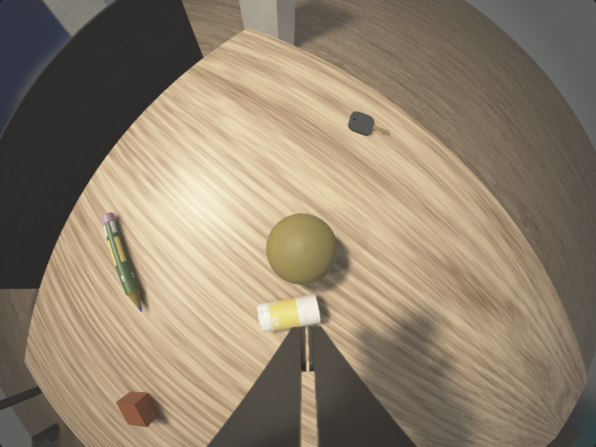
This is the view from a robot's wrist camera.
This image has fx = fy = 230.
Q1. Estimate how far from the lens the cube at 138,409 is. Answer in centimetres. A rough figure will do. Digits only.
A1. 15

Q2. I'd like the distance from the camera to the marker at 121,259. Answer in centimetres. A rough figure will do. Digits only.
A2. 19

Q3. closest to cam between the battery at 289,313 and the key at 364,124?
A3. battery

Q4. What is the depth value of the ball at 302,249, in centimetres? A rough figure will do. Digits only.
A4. 15

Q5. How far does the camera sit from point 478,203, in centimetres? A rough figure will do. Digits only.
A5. 22

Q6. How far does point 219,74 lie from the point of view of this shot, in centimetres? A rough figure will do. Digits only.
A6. 24

